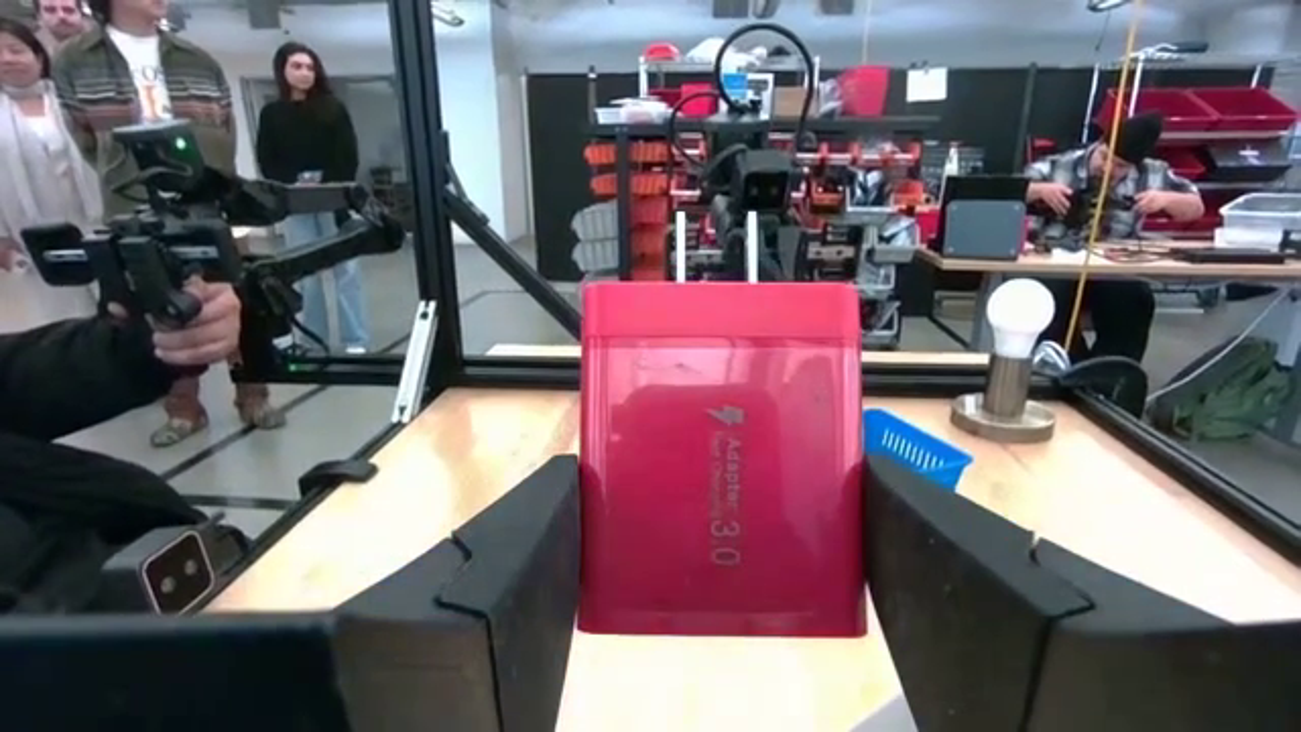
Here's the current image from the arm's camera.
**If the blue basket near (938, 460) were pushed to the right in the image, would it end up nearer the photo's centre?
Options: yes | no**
no

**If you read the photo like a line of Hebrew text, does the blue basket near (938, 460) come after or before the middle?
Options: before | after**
before

